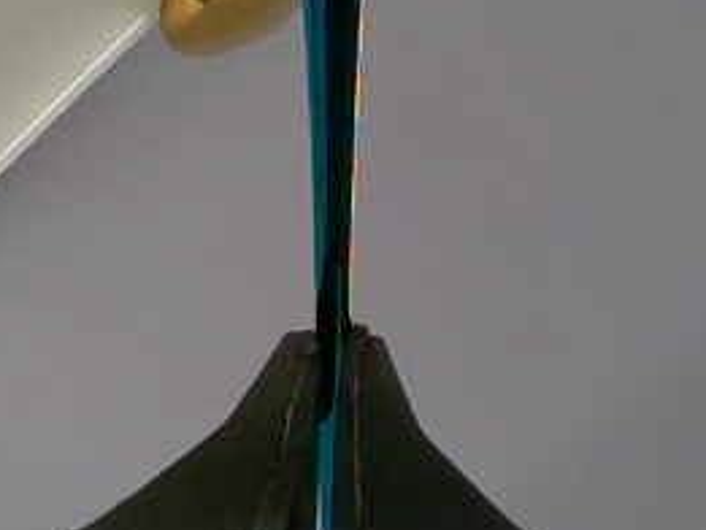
Which is closer to where the photo was taken from, pixel (39, 482) or pixel (555, 95)? -> pixel (555, 95)
Estimate how far from the lens pixel (231, 120) is. [cm] Digits only. -> 42.7
What's the depth of pixel (139, 20) in this frame in cm? Digits only. -> 17.1
What is the distance between pixel (39, 482) and pixel (52, 439), measured point to point in cm? Digits only. -> 3.4
I need the depth offset of pixel (52, 439) relative to pixel (672, 250), please. [cm] Digits only. -> 16.3
Can you tell how far pixel (593, 247) is from the camera in cm? Digits only. -> 39.4
